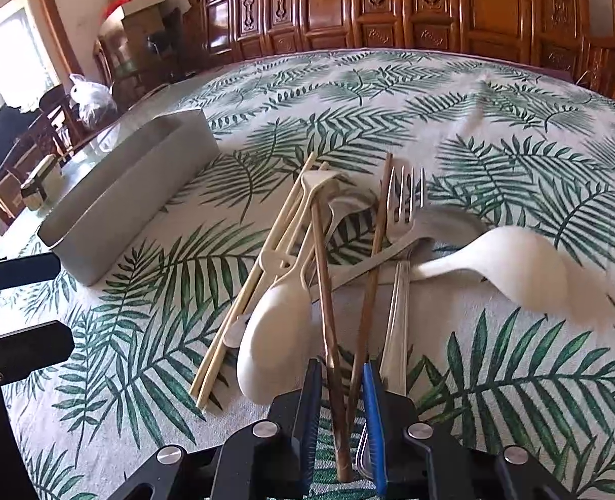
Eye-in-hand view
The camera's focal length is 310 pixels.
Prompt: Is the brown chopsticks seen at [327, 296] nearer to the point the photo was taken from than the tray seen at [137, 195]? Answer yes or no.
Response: Yes

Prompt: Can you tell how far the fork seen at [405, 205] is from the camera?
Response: 19.6 centimeters

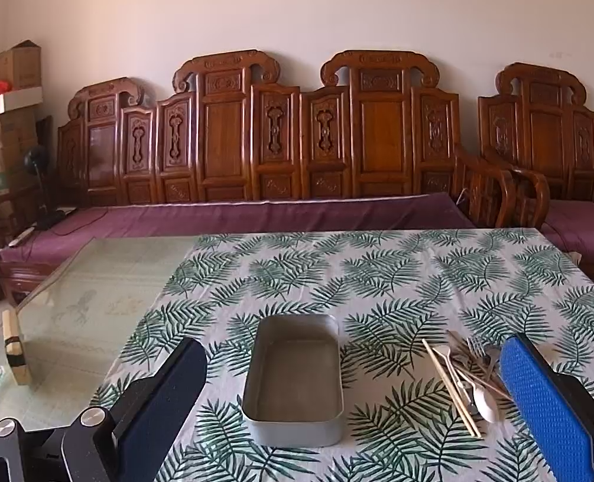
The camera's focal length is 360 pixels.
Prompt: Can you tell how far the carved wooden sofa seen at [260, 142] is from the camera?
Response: 157.2 centimeters

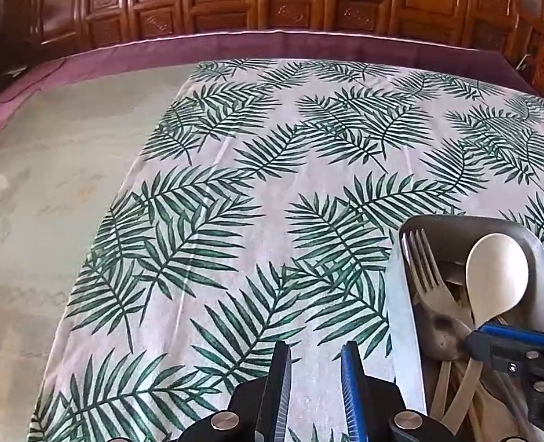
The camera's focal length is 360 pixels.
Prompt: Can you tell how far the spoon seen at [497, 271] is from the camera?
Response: 22.1 centimeters

